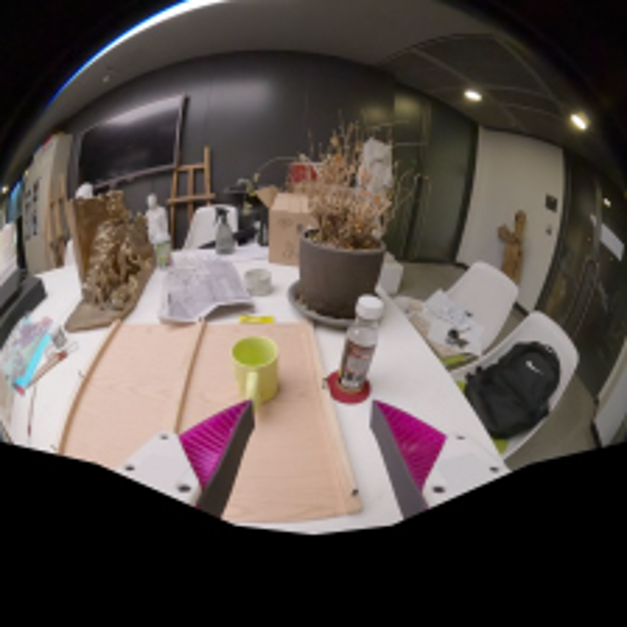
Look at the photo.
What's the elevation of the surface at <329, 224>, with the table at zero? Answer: approximately 9.5 in
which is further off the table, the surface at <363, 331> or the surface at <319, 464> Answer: the surface at <363, 331>
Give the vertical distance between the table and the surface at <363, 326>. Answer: approximately 5.9 in
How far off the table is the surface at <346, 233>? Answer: approximately 9.0 in
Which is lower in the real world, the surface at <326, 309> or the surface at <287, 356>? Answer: the surface at <287, 356>
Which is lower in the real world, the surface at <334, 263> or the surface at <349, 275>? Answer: the surface at <349, 275>
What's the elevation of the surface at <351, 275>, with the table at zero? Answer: approximately 5.8 in
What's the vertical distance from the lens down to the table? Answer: approximately 14.4 in
